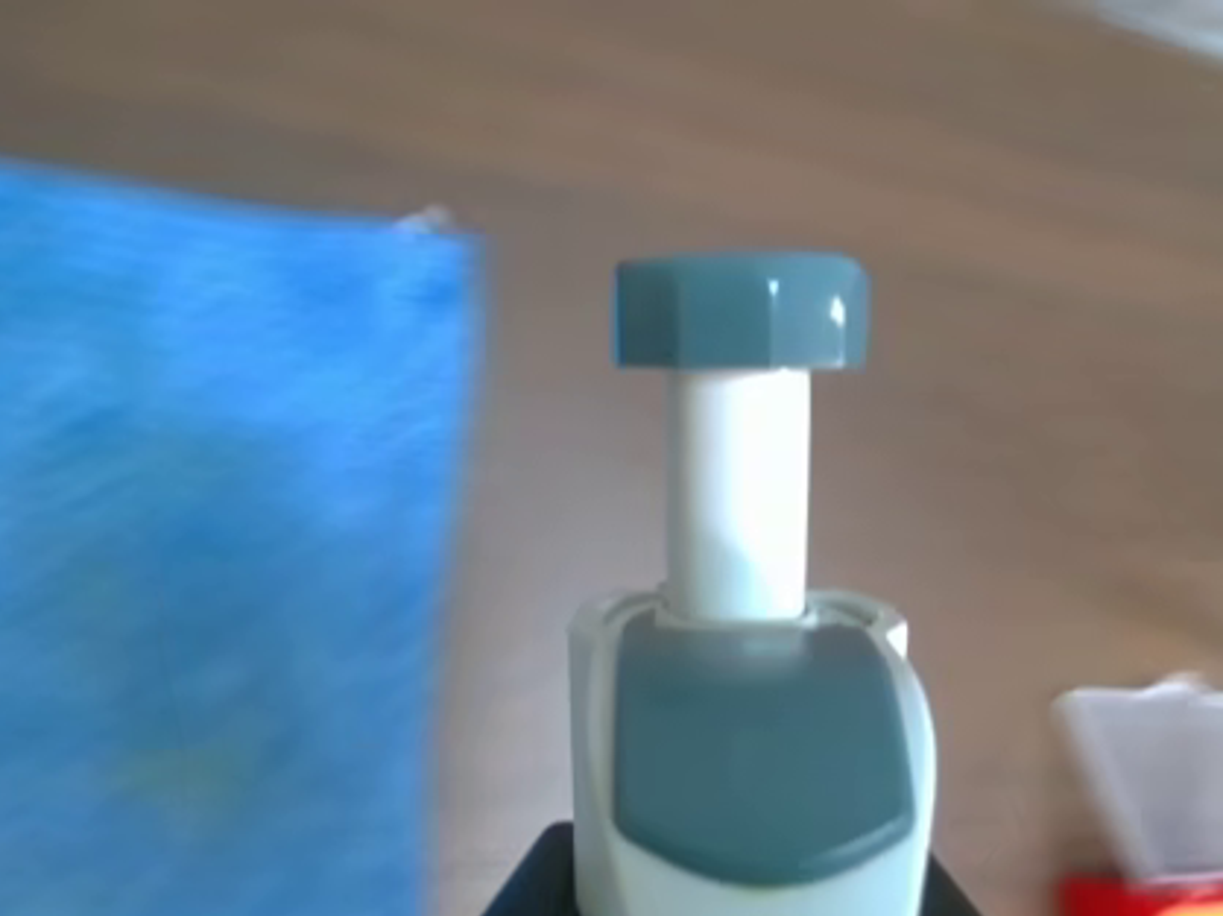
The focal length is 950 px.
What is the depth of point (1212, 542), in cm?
45.5
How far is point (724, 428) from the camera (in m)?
0.071
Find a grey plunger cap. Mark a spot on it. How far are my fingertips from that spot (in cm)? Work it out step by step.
Where the fingertips would meet: pixel (702, 882), depth ~ 9.6 cm
Grey plunger cap: pixel (741, 314), depth ~ 6.9 cm
Ahead = object depth - fingertip depth = 6.9 - 9.6 = -2.7 cm
Right of the fingertips ~ 0.3 cm
Down from the fingertips ~ -5.1 cm
Total distance = sqrt(ahead**2 + right**2 + down**2) = sqrt((-2.7)**2 + 0.3**2 + (-5.1)**2) = 5.8 cm
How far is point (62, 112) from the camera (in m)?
0.323
